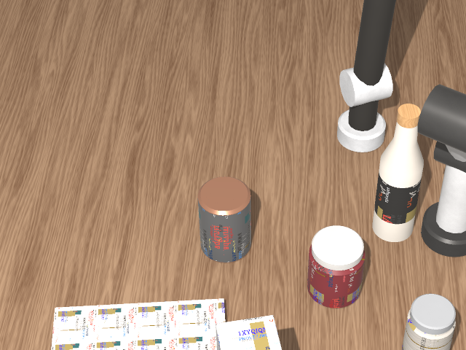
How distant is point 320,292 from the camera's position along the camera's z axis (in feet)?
4.494

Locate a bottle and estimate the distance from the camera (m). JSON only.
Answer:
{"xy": [399, 179], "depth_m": 1.379}

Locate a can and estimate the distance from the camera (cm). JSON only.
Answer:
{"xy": [225, 219], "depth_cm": 137.8}

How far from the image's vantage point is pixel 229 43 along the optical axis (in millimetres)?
1805

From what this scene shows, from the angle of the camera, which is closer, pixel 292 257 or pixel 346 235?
pixel 346 235

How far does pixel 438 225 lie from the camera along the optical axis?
4.746ft

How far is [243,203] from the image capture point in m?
1.382

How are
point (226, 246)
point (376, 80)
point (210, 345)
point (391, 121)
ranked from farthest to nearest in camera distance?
point (391, 121) → point (376, 80) → point (226, 246) → point (210, 345)

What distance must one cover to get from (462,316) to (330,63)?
0.566 m

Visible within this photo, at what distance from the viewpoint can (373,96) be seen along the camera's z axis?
1.530 metres

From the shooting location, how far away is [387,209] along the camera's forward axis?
142.8 cm

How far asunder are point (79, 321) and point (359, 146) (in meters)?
0.528

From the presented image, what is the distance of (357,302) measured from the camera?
1396mm

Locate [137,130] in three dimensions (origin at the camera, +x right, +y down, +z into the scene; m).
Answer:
(-0.156, -0.074, 1.650)

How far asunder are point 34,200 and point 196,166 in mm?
257

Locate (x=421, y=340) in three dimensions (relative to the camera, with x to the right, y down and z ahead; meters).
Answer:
(0.239, 0.208, 1.267)

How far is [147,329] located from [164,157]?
348mm

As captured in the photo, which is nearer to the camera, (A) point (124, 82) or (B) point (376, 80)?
(B) point (376, 80)

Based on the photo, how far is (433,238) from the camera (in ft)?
4.717
